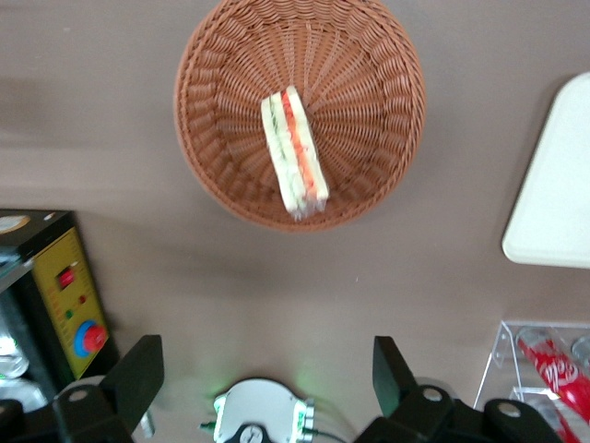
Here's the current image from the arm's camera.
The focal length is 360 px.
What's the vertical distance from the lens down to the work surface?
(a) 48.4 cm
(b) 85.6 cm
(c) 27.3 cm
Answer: (a) 48.4 cm
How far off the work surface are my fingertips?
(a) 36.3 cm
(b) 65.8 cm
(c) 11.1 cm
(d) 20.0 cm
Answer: (a) 36.3 cm
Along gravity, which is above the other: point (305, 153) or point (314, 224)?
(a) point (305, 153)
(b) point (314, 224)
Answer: (a) point (305, 153)
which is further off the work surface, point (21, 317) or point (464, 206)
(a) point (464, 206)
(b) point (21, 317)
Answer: (b) point (21, 317)
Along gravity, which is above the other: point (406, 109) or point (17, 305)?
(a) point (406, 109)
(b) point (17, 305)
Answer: (b) point (17, 305)
